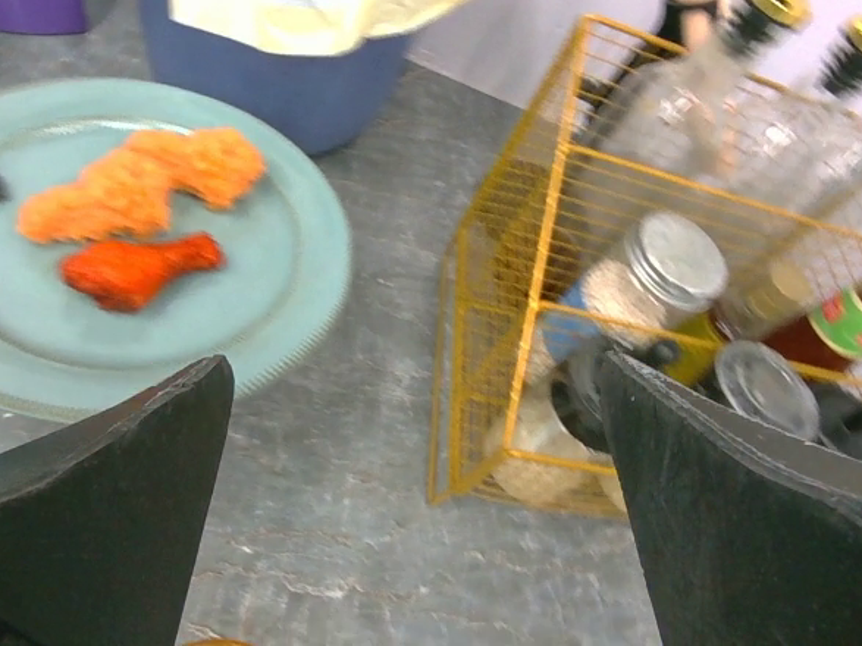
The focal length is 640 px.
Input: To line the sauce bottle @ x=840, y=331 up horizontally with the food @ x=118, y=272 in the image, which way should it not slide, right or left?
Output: right
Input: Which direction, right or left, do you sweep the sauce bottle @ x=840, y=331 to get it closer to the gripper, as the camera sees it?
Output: left
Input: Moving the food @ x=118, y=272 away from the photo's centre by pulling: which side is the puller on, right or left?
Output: left
